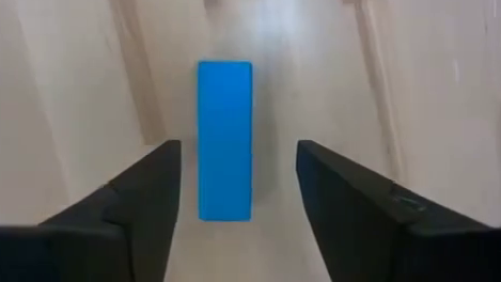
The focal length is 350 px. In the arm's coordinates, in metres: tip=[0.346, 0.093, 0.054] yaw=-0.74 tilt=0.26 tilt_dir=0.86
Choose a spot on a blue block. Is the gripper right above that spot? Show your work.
Blue block: at (223, 77)
Spot straight below the gripper: (233, 128)
Error right in the image ≈ -0.004 m
Error up in the image ≈ 0.022 m
Image right, in the arm's axes = (cos(yaw), sin(yaw)) = (cos(-0.74), sin(-0.74)) = (0.738, -0.674)
Image up, in the arm's axes = (-sin(yaw), cos(yaw)) = (0.674, 0.738)
Move = error right * image right + error up * image up = -0.004 * (0.738, -0.674) + 0.022 * (0.674, 0.738) = (0.012, 0.019) m
Target = tip + move = (0.346, 0.093) + (0.012, 0.019) = (0.358, 0.112) m
Length of the move = sqrt(0.012^2 + 0.019^2) = 0.022 m
Lined up (within 0.02 m)? 0.022 >= 0.02, so no
